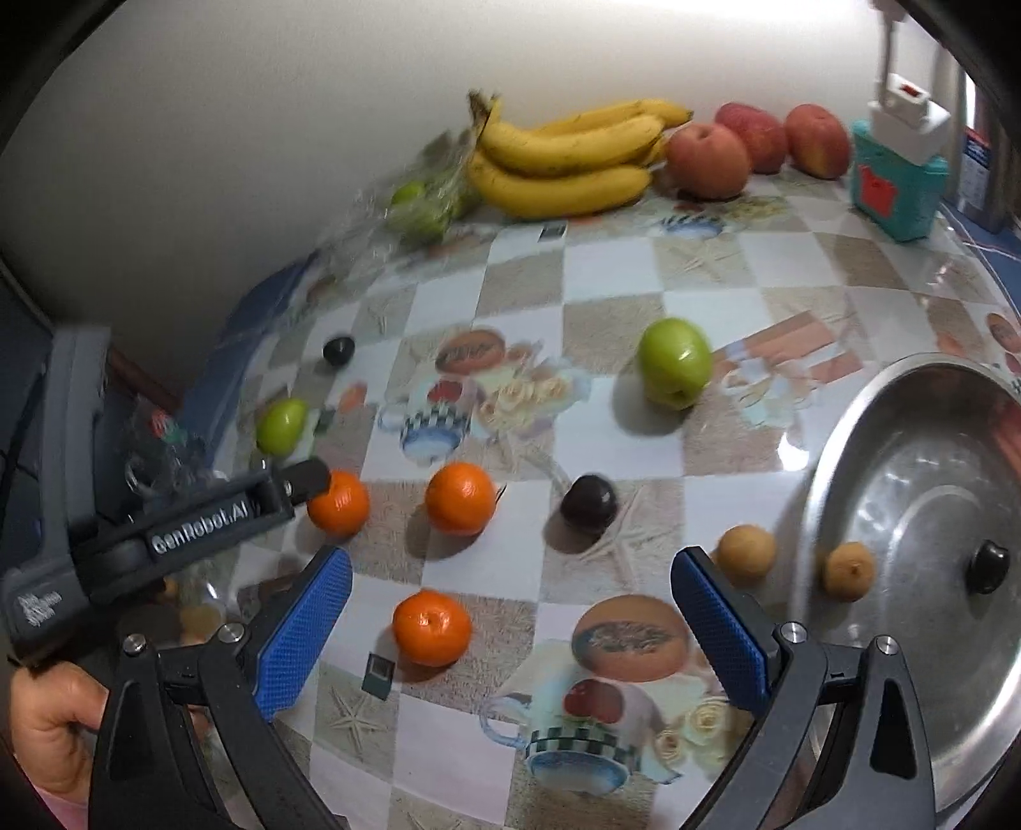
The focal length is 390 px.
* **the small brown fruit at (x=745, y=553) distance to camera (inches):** 5.1
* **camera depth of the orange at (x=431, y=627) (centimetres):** 15.8
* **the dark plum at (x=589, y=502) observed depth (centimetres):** 16.9
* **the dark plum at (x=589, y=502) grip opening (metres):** 0.025
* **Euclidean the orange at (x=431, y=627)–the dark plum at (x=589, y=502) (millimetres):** 90
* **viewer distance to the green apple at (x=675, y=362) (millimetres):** 166
